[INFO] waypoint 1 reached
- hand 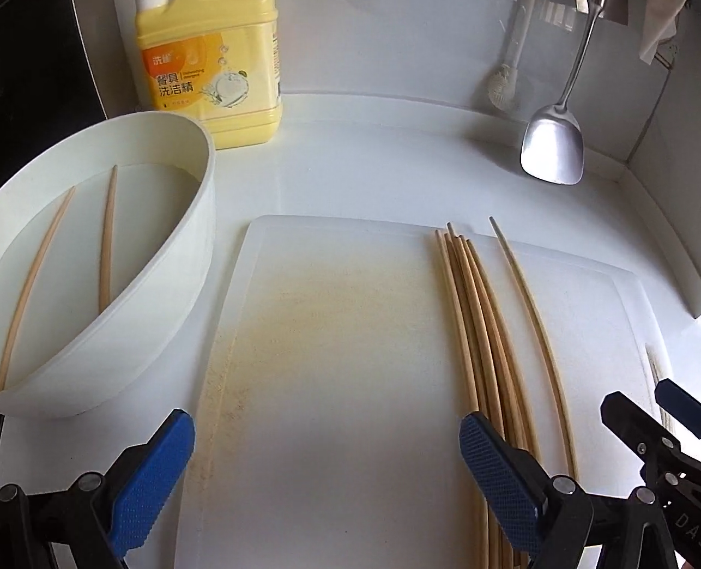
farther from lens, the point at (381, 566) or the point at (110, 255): The point at (110, 255)
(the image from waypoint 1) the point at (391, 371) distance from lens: 18.5 cm
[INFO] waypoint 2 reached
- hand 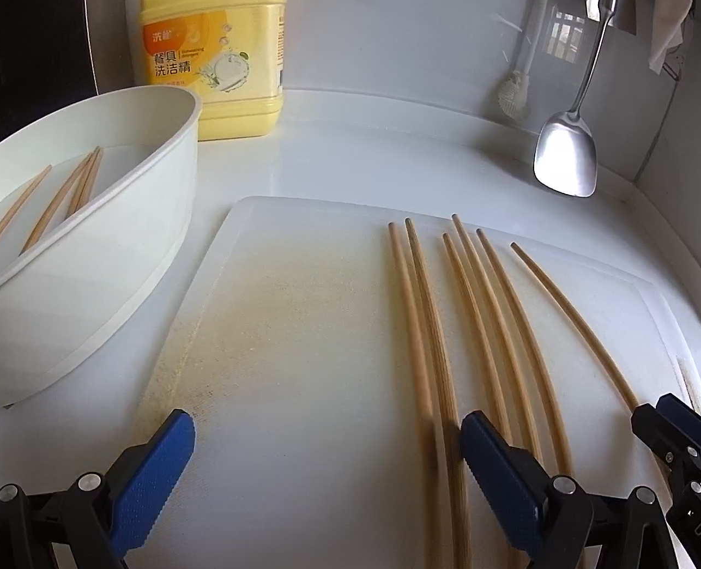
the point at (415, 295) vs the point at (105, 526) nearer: The point at (105, 526)
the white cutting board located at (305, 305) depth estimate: 15.5 cm
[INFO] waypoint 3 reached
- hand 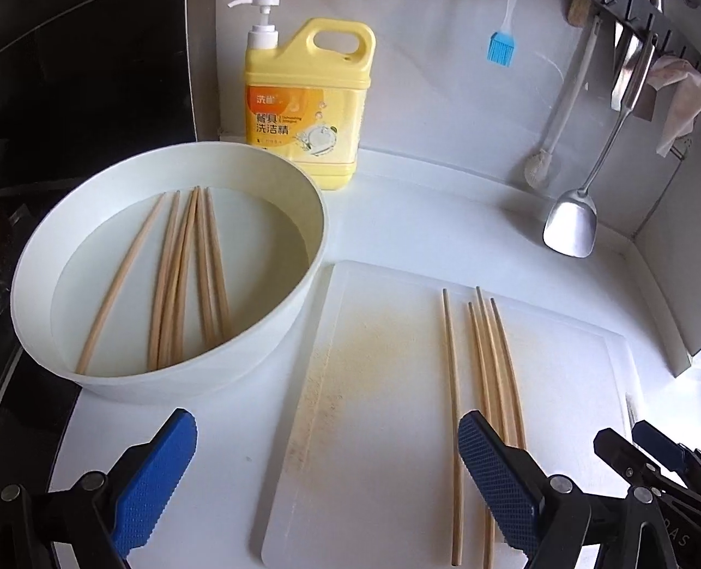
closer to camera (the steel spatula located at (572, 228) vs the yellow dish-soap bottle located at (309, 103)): The yellow dish-soap bottle
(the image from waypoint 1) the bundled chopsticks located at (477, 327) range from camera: 20.0 cm
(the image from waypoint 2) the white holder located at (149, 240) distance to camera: 13.1 cm
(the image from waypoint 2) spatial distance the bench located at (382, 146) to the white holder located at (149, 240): 26.1 cm
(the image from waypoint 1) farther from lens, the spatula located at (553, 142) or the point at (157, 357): The spatula located at (553, 142)
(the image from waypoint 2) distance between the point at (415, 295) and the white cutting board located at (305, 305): 5.5 cm
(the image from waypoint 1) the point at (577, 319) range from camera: 22.1 cm
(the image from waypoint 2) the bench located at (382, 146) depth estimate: 32.5 cm
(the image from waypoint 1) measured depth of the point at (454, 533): 13.1 cm
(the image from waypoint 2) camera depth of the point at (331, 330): 14.7 cm
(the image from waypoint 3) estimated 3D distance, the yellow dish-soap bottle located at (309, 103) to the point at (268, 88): 4.8 cm
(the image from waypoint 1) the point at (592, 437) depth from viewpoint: 16.4 cm
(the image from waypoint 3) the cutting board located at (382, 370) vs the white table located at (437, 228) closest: The cutting board
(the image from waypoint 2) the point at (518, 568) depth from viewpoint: 7.8 cm
